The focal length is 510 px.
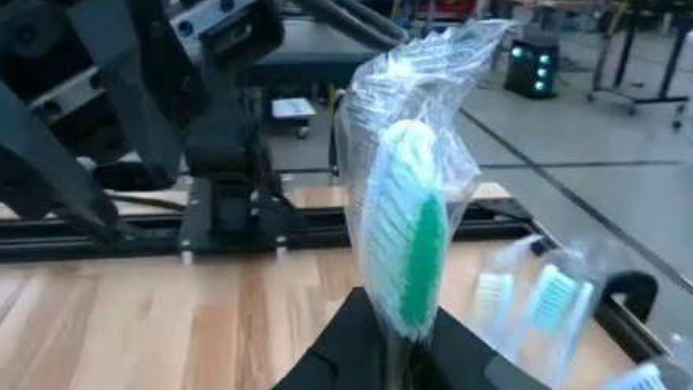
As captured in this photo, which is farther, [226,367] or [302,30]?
[302,30]

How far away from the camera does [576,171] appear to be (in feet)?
10.635

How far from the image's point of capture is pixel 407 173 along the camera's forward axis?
0.260 feet

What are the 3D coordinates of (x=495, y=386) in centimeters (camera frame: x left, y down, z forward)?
(-1.9, 2.4, 6.4)

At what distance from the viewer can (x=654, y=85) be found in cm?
473.9

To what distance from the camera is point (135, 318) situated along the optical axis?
1.575 ft

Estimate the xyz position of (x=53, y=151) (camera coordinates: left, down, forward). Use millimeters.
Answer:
(90, -13, 156)

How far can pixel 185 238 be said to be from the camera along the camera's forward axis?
1.892 ft

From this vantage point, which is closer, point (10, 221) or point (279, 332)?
point (279, 332)

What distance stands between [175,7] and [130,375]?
1.079ft

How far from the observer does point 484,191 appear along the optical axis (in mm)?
782

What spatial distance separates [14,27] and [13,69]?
15 millimetres

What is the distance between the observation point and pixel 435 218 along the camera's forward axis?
7.7 cm

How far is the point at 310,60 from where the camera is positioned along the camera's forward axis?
1.007 meters

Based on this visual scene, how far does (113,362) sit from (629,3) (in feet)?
17.183

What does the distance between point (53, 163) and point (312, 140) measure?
10.657 ft

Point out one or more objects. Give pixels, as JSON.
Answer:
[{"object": "clear plastic wrapper", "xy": [409, 237]}]

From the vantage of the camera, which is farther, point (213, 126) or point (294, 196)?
point (294, 196)
